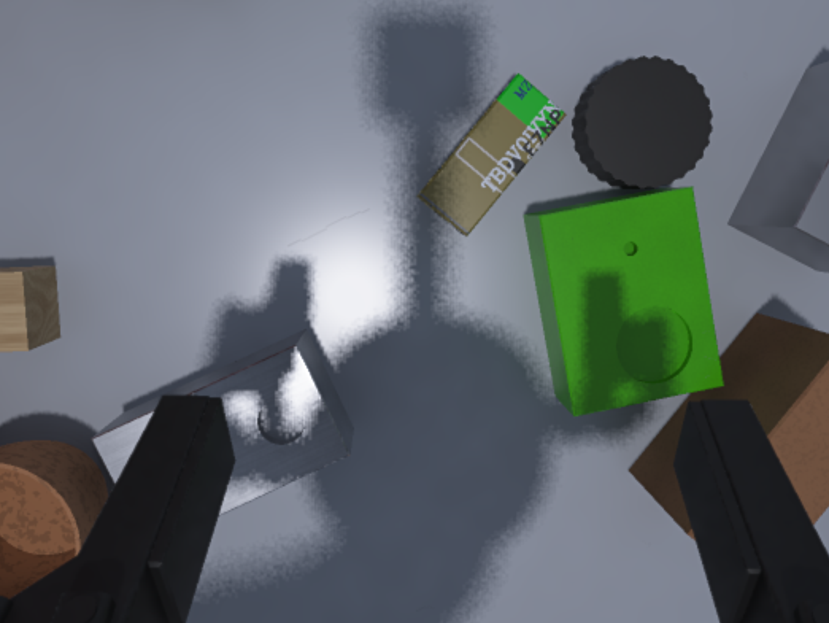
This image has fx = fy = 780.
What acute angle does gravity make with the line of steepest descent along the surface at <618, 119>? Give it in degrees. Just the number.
90
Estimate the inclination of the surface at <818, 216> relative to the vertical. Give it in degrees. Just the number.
90
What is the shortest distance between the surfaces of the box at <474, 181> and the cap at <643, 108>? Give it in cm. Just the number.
0.5
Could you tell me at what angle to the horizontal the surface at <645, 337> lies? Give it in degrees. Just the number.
0
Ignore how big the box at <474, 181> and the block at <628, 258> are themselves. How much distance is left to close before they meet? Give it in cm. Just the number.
1.2
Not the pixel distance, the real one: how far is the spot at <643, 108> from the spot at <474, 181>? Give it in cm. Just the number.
6.0
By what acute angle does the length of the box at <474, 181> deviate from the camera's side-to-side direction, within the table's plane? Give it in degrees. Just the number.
51
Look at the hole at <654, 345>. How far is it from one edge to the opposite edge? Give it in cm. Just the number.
2.5
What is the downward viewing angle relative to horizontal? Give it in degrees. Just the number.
82
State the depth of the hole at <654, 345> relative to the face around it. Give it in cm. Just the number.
0.3
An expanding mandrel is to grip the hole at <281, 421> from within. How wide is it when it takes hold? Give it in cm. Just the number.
1.5
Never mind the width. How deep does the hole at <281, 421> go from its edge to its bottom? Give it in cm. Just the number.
0.5
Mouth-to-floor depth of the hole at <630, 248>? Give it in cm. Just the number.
0.4
